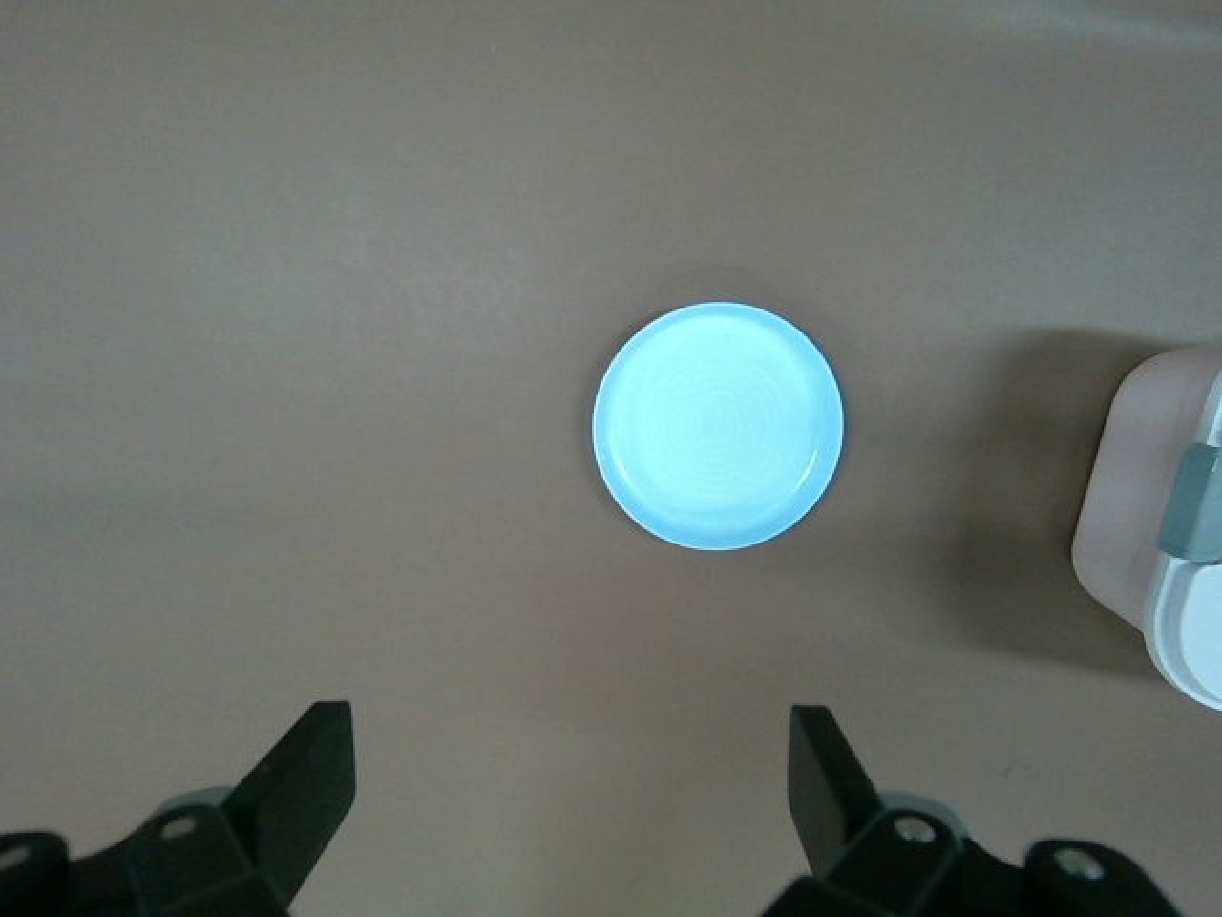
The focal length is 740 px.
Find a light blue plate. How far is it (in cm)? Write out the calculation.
Pixel: (718, 409)
Endpoints: (592, 426), (842, 426)
Apparent size = 842 - 592 = 250 px
Real size ~ 18.7 cm
Depth = focal length * real size / apparent size = 740 * 18.7 / 250 = 55.4 cm
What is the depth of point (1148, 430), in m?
0.49
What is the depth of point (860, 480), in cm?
57.2
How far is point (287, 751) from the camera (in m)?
0.13
